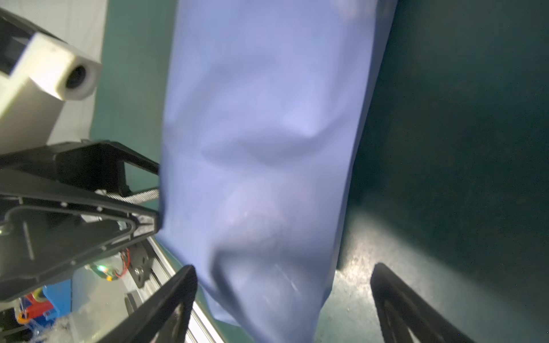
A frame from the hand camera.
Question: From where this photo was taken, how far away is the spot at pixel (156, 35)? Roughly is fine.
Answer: Looks like 12 in.

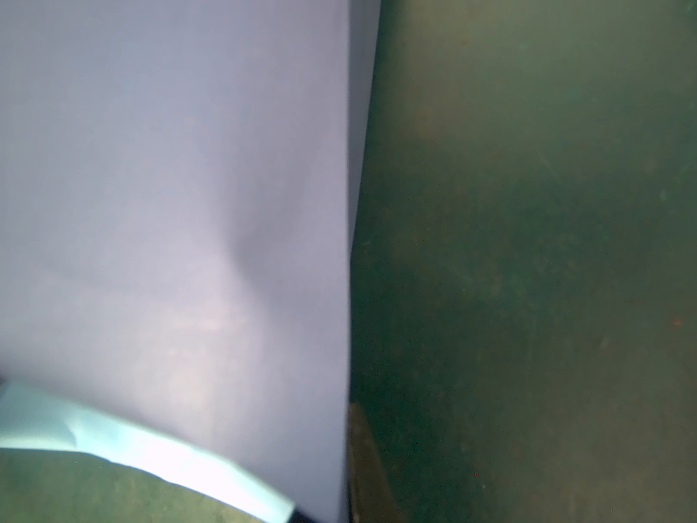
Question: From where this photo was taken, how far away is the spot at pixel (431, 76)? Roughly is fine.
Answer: Looks like 4 in.

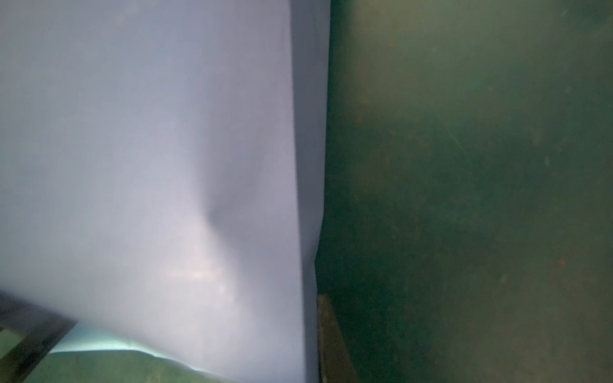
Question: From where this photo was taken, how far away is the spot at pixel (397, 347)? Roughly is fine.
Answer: Looks like 4 in.

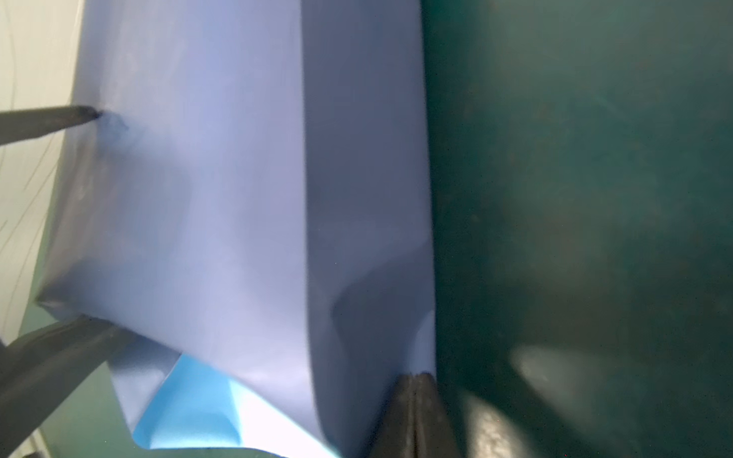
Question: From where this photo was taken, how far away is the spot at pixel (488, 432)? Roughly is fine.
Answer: Looks like 4 in.

